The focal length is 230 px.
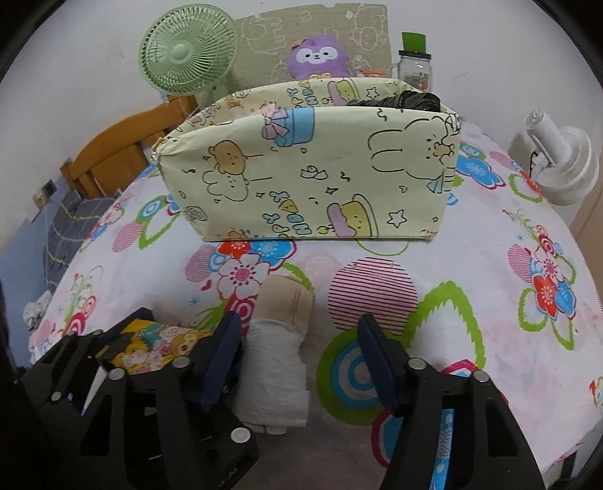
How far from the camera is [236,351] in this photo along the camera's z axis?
105 millimetres

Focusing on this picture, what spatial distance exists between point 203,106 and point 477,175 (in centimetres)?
71.2

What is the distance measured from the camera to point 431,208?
0.134m

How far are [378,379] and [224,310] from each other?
11.0 centimetres

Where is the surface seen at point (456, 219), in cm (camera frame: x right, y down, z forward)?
(13.9, -3.4, 17.0)

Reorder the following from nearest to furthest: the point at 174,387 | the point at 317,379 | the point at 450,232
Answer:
the point at 174,387, the point at 317,379, the point at 450,232

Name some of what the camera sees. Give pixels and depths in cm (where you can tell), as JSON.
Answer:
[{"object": "white fan", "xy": [561, 158]}, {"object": "pale yellow cartoon-printed open box", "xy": [312, 173], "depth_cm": 12.9}, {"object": "green lid", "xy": [414, 43]}, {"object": "purple plush toy", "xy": [319, 56]}]

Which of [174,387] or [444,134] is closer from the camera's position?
[174,387]

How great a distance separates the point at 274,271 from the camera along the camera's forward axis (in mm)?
167

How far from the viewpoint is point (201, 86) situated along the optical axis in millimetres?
346

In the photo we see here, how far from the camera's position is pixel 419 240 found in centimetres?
16.3

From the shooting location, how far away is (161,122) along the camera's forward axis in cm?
55.6

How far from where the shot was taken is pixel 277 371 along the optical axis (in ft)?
0.342

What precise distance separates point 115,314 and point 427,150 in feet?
0.904

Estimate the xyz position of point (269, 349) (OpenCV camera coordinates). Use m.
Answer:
(-0.015, 0.045, 0.108)

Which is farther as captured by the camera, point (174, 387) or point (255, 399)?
point (255, 399)

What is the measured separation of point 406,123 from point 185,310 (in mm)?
186

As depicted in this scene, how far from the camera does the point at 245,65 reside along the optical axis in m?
0.455
